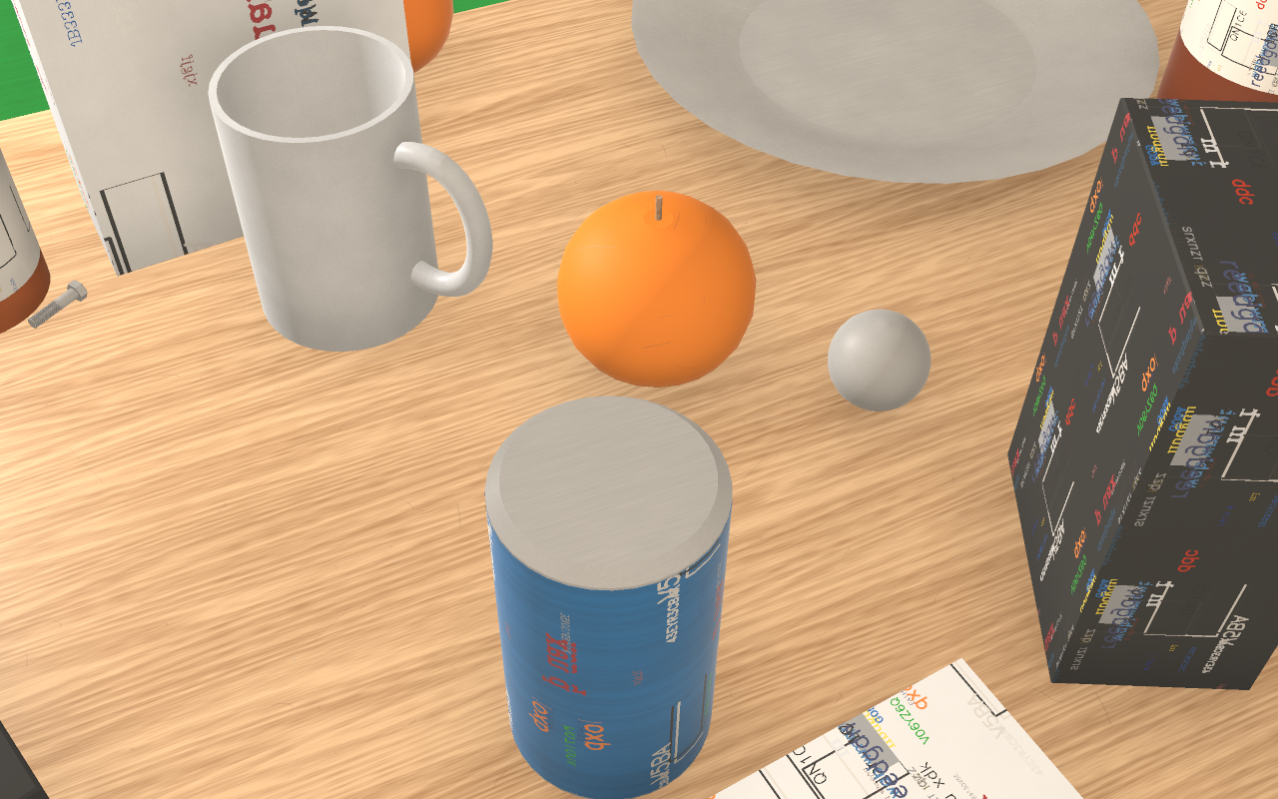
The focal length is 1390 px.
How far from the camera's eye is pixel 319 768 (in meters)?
0.442

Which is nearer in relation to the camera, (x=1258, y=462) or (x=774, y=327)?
(x=1258, y=462)

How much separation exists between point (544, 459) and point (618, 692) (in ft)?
0.227

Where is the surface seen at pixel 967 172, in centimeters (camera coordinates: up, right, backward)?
(10.2, 14.8, -62.3)

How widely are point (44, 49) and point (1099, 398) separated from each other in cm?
39.6

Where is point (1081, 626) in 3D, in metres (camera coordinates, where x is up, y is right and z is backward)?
(-0.072, 0.141, -0.440)

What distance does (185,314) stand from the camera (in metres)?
0.583

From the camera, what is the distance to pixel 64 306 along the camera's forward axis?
0.580 m

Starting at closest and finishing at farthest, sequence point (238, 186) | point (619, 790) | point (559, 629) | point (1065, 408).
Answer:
point (559, 629), point (619, 790), point (1065, 408), point (238, 186)

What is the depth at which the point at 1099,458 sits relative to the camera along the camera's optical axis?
42.2 cm

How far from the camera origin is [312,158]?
0.497 m

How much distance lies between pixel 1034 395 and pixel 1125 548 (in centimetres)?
9.9

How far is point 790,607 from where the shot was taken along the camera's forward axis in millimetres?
486

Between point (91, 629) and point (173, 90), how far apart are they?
0.216m

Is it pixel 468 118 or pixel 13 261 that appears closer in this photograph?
pixel 13 261

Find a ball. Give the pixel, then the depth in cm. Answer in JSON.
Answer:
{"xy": [879, 360], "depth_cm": 52.1}

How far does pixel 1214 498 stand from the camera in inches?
15.43

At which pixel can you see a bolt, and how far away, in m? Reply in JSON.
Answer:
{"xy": [59, 304], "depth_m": 0.578}

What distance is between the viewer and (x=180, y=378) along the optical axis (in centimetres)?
55.8
